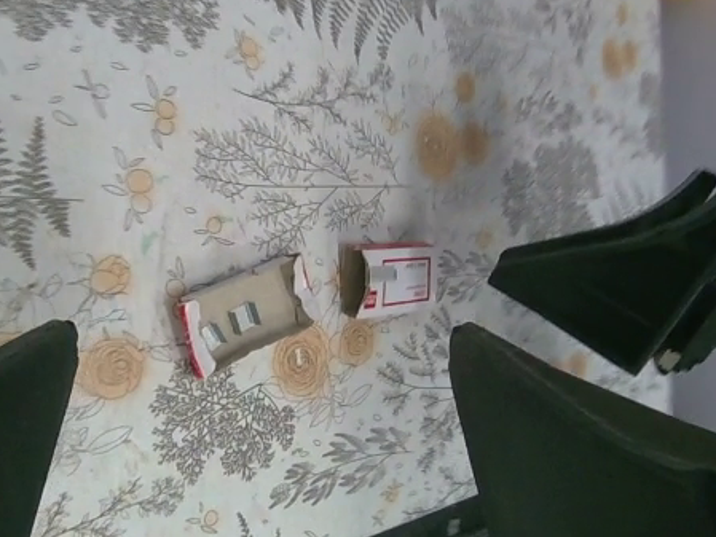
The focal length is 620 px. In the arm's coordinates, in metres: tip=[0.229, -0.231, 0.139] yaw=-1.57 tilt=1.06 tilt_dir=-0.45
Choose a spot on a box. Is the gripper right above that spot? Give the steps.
Box: pixel (233, 317)
Where the gripper would land: (64, 310)
Offset right in the image ≈ 0.082 m
Offset up in the image ≈ -0.006 m
Image right, in the arm's axes = (cos(yaw), sin(yaw)) = (cos(-1.57), sin(-1.57)) = (0.001, -1.000)
Image up, in the arm's axes = (-sin(yaw), cos(yaw)) = (1.000, 0.001)
Move = offset right × image right + offset up × image up = 0.082 × (0.001, -1.000) + (-0.006) × (1.000, 0.001) = (-0.006, -0.082) m
New position = tip + move = (0.229, -0.231) + (-0.006, -0.082) = (0.223, -0.313) m
Distance to move = √((-0.006)² + (-0.082)²) = 0.082 m
Lined up (within 0.02 m)? 0.082 ≥ 0.02, so no
